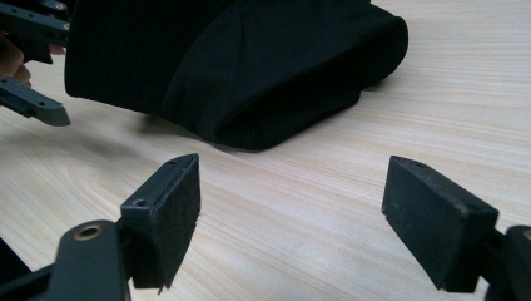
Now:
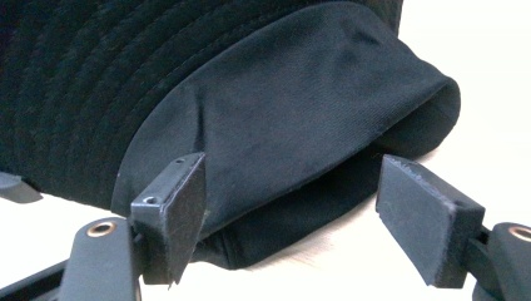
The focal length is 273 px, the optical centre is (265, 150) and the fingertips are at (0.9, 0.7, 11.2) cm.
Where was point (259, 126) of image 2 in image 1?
[282, 36]
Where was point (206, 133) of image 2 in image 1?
[246, 41]
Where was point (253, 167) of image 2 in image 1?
[279, 59]
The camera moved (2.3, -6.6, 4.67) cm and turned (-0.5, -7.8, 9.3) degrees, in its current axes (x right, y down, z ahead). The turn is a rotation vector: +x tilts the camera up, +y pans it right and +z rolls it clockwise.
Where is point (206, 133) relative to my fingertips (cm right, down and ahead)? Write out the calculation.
In image 1: (246, 41)
Lens distortion: small
Corrected for the turn = (246, 41) rotated by (0.5, 7.8, -9.3) degrees = (265, 40)
Disparity in y = 40 - 133 = -93 px
Pixels from centre = 40 - 150 = -110 px
Depth = (focal length * move down - pixels from centre * move ahead) / disparity = (273 * (-6.6) - (-110) * 4.67) / (-93) = (-1801.8 - (-513.7)) / (-93) = -1288.1 / (-93) = 13.9 cm
Right of the camera = (x - centre x) * depth / focal length = (206 - 265) * 13.9 / 273 = -3.0 cm
Down from the camera = (y - centre y) * depth / focal length = (133 - 150) * 13.9 / 273 = -0.9 cm
From the fingertips = (right, down, depth) - fingertips = (-3.0, -0.9, 13.9) - (0.9, 0.7, 11.2) = (-3.9, -1.6, 2.7) cm
Between the fingers? no
